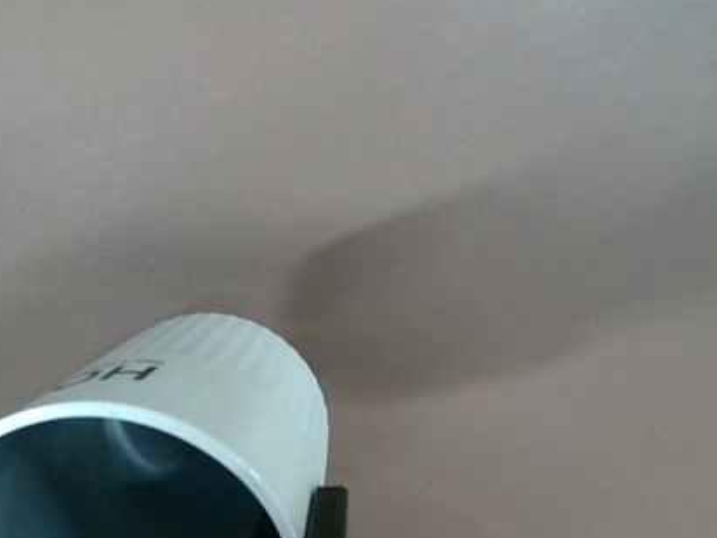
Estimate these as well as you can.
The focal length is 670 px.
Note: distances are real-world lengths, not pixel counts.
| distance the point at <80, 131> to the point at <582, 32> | 0.22 metres |
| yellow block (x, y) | no yellow block visible |
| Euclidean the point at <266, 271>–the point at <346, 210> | 0.05 metres |
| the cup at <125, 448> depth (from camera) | 0.22 metres |
